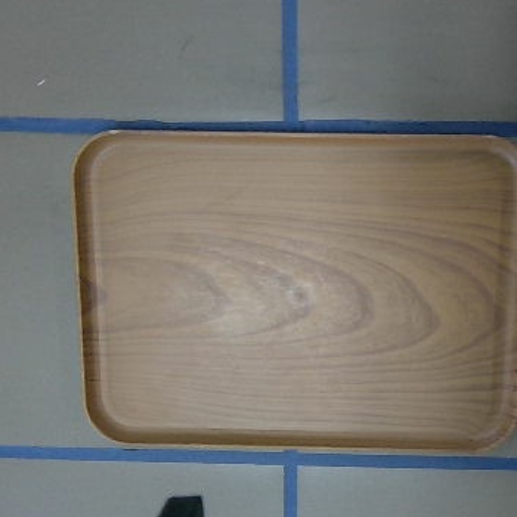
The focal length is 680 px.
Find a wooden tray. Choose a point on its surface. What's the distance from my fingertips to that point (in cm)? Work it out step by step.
Where the fingertips would meet: at (408, 510), depth ≈ 16.0 cm
Wooden tray: at (290, 291), depth ≈ 48.0 cm
Forward = object depth - fingertip depth = 48.0 - 16.0 = 32.0 cm
Right of the fingertips ≈ -6.0 cm
Down from the fingertips ≈ -3.7 cm
Total distance = √(forward² + right² + down²) = √(32.0² + (-6.0)² + (-3.7)²) = 32.8 cm
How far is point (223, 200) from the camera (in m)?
0.470
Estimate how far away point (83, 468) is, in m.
0.510
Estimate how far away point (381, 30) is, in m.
0.450
